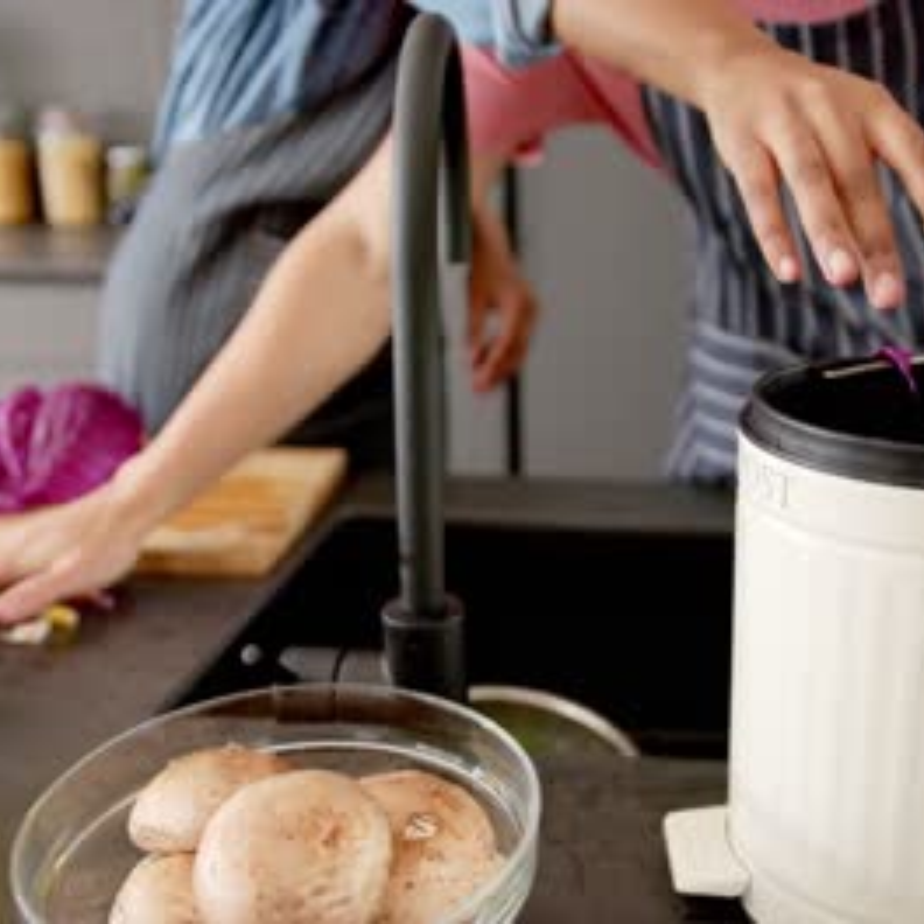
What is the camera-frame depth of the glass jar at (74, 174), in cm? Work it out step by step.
Edge pixels: (66, 107), (72, 228)
Actual span parallel to the image plane ≈ 22.0 cm
Span in pixels = sqrt((72 - 66)^2 + (228 - 107)^2) = 121 px
Focal length ≈ 1330 px
Depth = focal length * actual span / span in pixels = 1330 * 22.0 / 121 = 241.8 cm
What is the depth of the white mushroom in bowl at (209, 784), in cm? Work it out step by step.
Edge pixels: (143, 852), (262, 749)
Actual span parallel to the image plane ≈ 6.0 cm
Span in pixels = sqrt((262 - 143)^2 + (852 - 749)^2) = 157 px
Depth = focal length * actual span / span in pixels = 1330 * 6.0 / 157 = 50.8 cm
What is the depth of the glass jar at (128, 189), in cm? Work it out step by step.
Edge pixels: (121, 144), (123, 224)
Actual span parallel to the image plane ≈ 14.4 cm
Span in pixels = sqrt((123 - 121)^2 + (224 - 144)^2) = 80 px
Depth = focal length * actual span / span in pixels = 1330 * 14.4 / 80 = 239.4 cm
